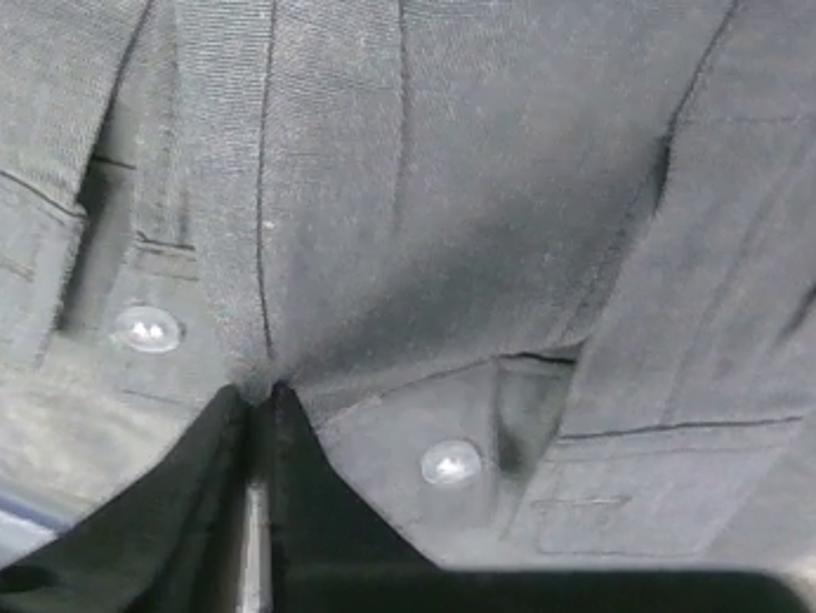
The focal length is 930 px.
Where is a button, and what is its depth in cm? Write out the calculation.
Position in the image: (142, 328)
Edges: (116, 319), (180, 340)
Size in the image = sqrt((180 - 116)**2 + (340 - 319)**2) = 67 px
True size ~ 1.4 cm
Depth = focal length * true size / size in the image = 930 * 1.4 / 67 = 19.4 cm
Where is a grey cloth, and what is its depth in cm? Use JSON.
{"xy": [536, 95], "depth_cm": 12.4}
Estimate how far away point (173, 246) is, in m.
0.162
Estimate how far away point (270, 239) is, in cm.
13.7
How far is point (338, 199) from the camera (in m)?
0.134
